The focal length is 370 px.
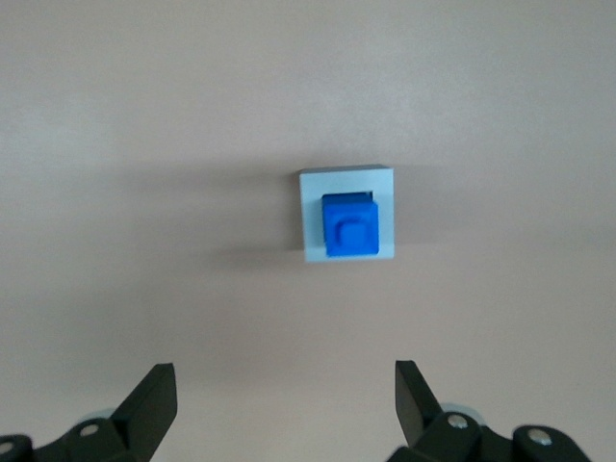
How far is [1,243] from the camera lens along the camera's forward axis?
1.510 ft

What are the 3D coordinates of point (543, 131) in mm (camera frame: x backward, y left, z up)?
(-419, -263, 114)

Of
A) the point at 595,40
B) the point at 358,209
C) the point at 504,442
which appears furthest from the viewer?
the point at 595,40

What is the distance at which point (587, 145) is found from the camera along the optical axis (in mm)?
421

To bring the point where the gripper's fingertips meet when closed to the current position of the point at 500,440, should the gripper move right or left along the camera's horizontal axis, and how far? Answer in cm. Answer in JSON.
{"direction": "right", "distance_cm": 5.8}

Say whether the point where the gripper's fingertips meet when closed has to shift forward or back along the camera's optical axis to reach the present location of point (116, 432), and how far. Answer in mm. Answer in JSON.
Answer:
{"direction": "back", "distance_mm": 52}

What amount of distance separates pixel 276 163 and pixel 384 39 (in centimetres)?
17.9

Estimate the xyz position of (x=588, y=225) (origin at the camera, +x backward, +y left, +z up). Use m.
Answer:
(-0.443, -0.333, 0.007)

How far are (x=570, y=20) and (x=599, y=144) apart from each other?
0.458ft

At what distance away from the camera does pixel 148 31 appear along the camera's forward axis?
0.401 metres

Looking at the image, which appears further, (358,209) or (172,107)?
(172,107)

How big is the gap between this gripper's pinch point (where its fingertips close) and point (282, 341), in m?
0.344

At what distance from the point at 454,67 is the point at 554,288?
29.8 centimetres

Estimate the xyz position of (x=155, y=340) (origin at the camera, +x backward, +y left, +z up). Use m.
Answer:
(-0.488, 0.208, -0.144)

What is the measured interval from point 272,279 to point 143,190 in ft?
0.621

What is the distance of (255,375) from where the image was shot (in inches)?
19.61

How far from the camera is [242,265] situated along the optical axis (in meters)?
0.462

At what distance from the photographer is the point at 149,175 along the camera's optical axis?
1.437ft

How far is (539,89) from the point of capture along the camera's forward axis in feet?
1.340

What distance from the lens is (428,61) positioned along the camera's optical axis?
1.325 feet

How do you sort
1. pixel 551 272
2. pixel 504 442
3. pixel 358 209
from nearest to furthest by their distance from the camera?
pixel 504 442 < pixel 358 209 < pixel 551 272

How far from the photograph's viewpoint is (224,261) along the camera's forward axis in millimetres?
462

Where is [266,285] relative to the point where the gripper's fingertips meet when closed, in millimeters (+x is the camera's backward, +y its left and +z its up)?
(-313, 48, -14)

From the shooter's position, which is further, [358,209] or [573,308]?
[573,308]

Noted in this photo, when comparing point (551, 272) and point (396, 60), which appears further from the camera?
point (551, 272)

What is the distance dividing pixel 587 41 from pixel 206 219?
46.9cm

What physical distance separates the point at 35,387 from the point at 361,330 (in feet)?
1.495
